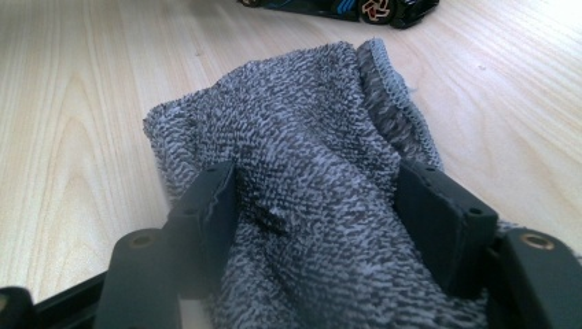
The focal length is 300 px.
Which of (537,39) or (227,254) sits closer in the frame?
(227,254)

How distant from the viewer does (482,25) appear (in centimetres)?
17.2

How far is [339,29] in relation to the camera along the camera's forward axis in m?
0.185

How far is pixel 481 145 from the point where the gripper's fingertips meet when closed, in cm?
7.7

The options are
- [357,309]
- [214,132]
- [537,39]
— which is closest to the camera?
[357,309]

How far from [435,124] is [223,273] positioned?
113 mm

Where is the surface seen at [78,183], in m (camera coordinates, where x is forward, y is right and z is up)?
(0.141, -0.101, -0.009)

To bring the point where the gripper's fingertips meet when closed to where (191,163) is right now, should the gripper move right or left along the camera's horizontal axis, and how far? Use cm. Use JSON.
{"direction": "left", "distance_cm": 4.2}

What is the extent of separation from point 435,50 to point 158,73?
0.163 m

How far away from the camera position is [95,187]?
139 millimetres

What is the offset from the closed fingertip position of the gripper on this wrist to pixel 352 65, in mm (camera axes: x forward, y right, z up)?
(3, 15, 47)

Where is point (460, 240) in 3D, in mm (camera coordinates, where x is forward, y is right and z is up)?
(65, 37, -17)

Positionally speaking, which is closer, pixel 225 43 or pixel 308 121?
pixel 308 121

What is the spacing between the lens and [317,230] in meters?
0.079

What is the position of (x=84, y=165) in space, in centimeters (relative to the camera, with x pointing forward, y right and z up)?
(14.7, -10.2, 0.0)

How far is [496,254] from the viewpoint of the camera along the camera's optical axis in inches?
2.48

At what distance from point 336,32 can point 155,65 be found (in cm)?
11.5

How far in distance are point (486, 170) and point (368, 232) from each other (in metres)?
0.076

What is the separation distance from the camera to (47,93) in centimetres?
18.3

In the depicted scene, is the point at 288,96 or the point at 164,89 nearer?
the point at 288,96

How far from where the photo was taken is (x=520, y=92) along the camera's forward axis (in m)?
0.141

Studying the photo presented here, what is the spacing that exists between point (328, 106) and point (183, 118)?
0.176 ft

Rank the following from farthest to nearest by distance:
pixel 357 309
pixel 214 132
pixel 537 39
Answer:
pixel 537 39 → pixel 214 132 → pixel 357 309

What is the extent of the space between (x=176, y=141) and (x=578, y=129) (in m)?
0.165

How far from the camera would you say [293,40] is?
0.184 metres

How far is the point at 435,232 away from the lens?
0.238ft

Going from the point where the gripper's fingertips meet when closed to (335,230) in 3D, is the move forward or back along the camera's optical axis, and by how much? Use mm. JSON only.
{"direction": "back", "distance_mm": 35}
